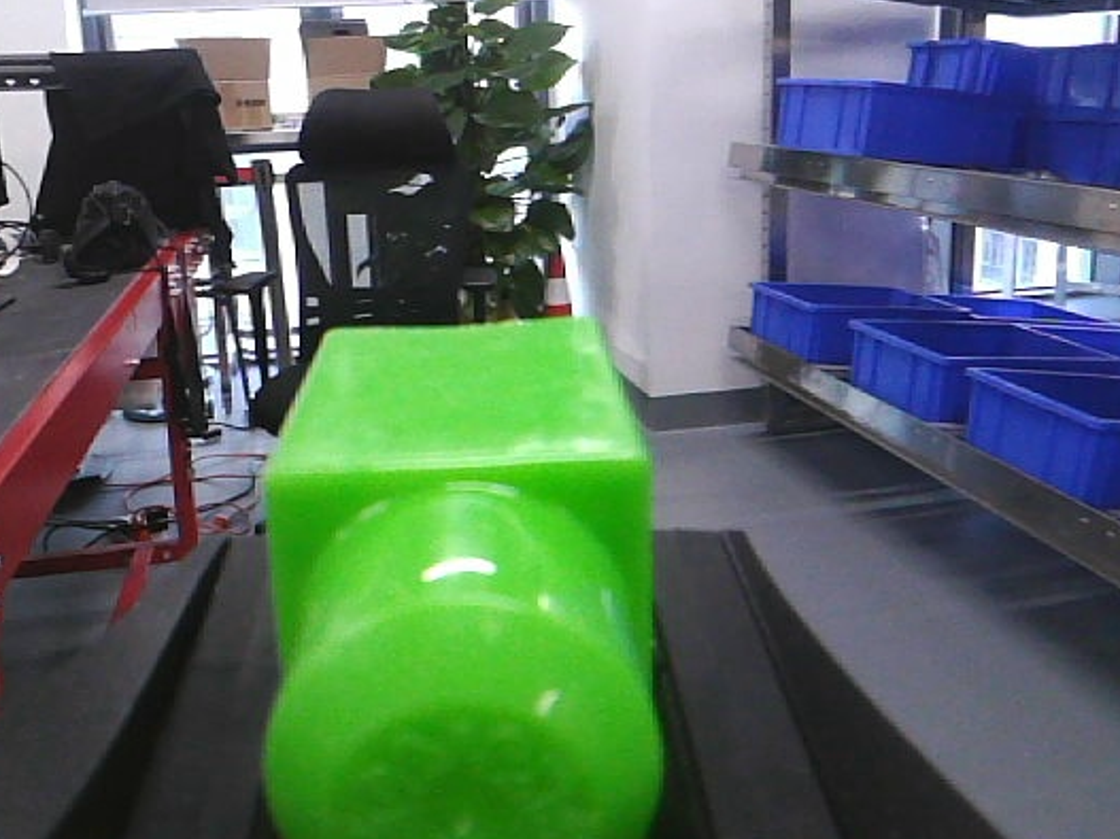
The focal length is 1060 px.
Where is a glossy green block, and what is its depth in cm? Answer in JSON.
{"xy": [460, 472], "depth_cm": 8.7}
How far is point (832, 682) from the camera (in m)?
0.089
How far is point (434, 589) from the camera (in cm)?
7.7
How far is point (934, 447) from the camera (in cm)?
215.8
